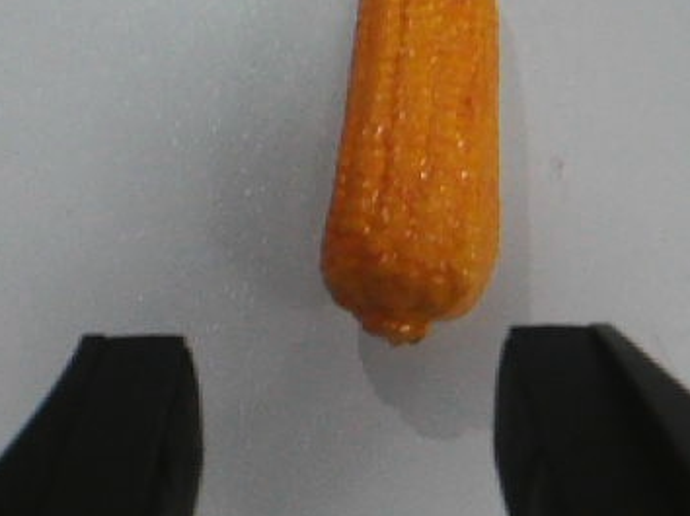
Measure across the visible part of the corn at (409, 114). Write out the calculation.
Actual size ≈ 4.1 cm
Opposite edges: (348, 105), (498, 127)
Size in the image = √((498 − 348)² + (127 − 105)²) = 152 px
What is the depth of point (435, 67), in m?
0.26
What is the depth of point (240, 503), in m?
0.27
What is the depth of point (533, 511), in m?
0.10
